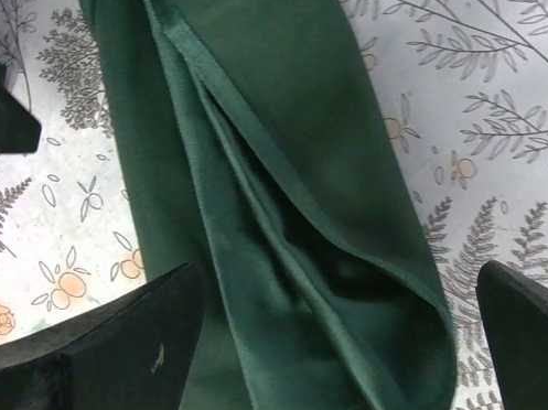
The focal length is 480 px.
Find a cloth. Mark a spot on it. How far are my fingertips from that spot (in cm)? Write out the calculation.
Where the fingertips would meet: at (340, 272), depth ≈ 14.9 cm
Cloth: at (268, 196), depth ≈ 17.1 cm
Forward = object depth - fingertip depth = 17.1 - 14.9 = 2.2 cm
Right of the fingertips ≈ -2.6 cm
Down from the fingertips ≈ -2.4 cm
Straight-line distance = √(forward² + right² + down²) = √(2.2² + (-2.6)² + (-2.4)²) = 4.2 cm
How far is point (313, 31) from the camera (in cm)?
16.6
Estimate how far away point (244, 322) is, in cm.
17.5
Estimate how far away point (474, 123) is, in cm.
18.5
